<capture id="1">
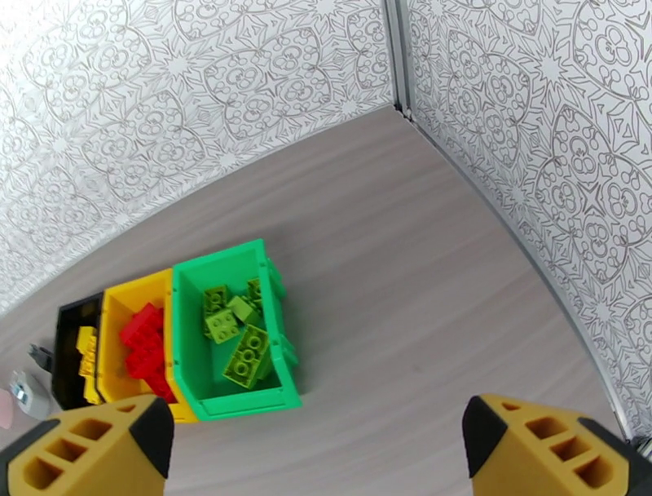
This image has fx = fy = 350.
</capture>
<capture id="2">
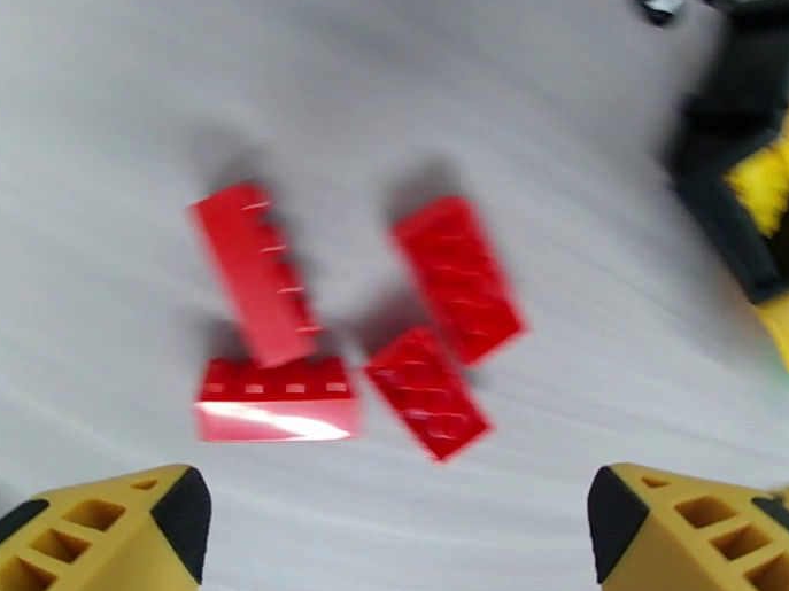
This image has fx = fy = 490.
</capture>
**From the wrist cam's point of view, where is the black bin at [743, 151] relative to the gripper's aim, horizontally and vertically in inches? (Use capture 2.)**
6.2 in to the right, 2.2 in up

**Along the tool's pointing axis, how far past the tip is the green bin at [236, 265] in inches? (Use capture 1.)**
approximately 11.3 in

